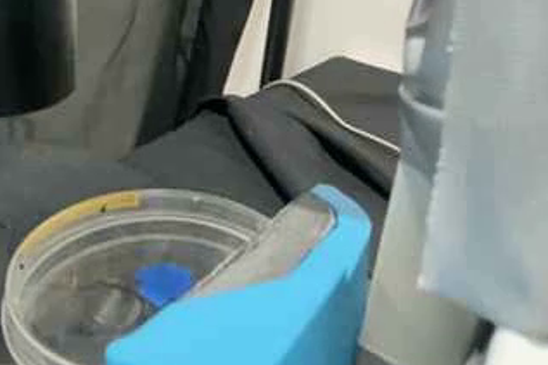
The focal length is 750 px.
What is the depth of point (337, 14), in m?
1.097
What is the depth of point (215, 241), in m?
0.280
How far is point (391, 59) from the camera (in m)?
1.076
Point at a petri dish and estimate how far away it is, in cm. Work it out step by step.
Pixel: (111, 260)
Edge pixels: (8, 347), (195, 193)
Apparent span = √((195 - 8)² + (347 - 193)²) = 242 px
Real span ≈ 8.2 cm
Depth = focal length × real span / apparent span = 750 × 8.2 / 242 = 25.4 cm
